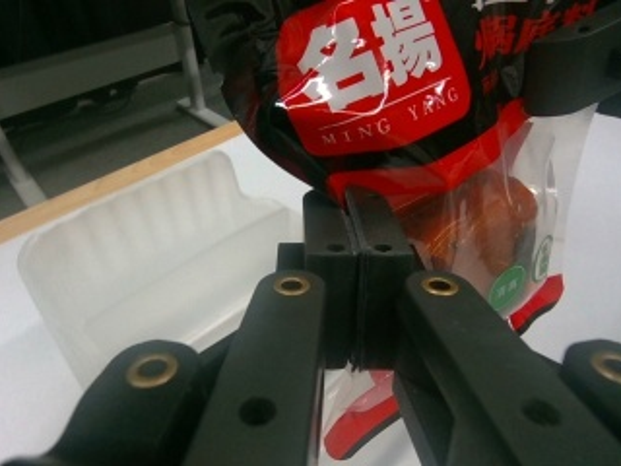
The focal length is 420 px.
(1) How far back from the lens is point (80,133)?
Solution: The depth is 182 cm.
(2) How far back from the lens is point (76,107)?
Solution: The depth is 198 cm.
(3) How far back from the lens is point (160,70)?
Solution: The depth is 218 cm.
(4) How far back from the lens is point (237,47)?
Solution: The depth is 9 cm.
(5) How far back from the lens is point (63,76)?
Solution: The depth is 152 cm.
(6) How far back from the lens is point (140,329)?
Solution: The depth is 23 cm.
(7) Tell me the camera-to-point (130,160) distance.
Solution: Close to 166 cm.
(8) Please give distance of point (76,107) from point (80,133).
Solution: About 25 cm.
